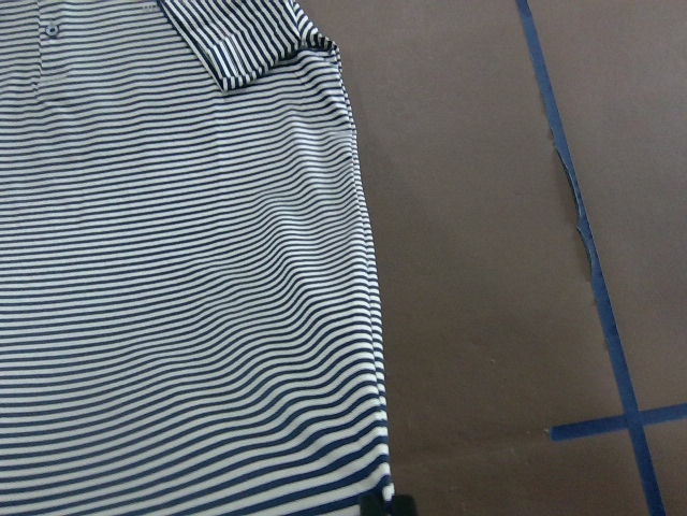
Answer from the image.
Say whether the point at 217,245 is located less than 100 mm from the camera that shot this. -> no
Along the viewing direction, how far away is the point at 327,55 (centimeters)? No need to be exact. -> 37 cm
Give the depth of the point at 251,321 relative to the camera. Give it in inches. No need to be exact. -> 12 in
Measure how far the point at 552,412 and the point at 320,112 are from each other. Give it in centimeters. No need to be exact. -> 27 cm
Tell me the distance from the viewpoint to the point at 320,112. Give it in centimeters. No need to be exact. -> 36 cm
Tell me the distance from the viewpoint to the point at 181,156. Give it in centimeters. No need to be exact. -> 37 cm
